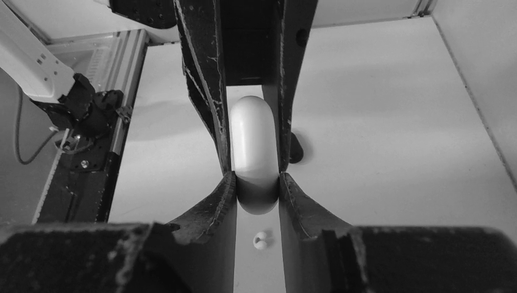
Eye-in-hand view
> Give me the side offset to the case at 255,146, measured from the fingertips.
0.2 cm to the left
